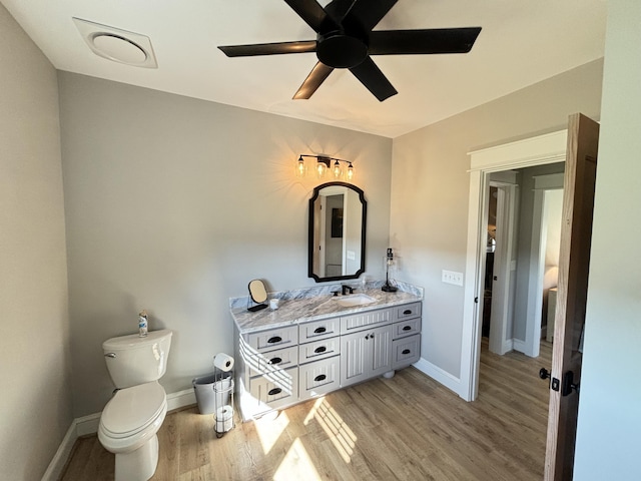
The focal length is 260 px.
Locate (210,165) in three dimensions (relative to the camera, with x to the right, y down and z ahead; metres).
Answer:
(-0.94, -0.64, 2.26)

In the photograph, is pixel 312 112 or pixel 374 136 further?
pixel 374 136

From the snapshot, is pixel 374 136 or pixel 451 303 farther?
pixel 374 136

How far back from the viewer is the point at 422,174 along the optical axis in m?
2.81

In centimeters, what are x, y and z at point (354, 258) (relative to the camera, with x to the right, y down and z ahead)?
(38, 20, 302)

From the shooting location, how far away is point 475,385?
239 centimetres

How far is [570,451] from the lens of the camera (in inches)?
46.9

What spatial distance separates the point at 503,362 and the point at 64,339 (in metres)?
4.12

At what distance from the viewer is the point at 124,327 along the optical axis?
2.04 m

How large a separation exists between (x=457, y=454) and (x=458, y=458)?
34 mm

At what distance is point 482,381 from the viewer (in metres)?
2.67

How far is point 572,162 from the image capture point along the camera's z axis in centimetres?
103

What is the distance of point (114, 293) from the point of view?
6.57 feet

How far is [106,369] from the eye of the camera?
2.01m

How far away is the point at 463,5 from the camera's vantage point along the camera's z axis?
48.3 inches

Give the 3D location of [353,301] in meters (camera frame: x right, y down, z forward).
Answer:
(0.34, 0.63, 2.74)

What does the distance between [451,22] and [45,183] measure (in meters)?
2.47

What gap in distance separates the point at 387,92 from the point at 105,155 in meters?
2.02

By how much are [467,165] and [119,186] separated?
2.86 metres

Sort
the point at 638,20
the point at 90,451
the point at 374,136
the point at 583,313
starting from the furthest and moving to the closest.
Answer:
the point at 374,136
the point at 90,451
the point at 583,313
the point at 638,20

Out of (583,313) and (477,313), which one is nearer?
(583,313)

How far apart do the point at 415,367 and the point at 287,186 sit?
7.83 ft

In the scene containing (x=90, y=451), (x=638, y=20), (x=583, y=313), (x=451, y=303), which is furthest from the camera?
(x=451, y=303)
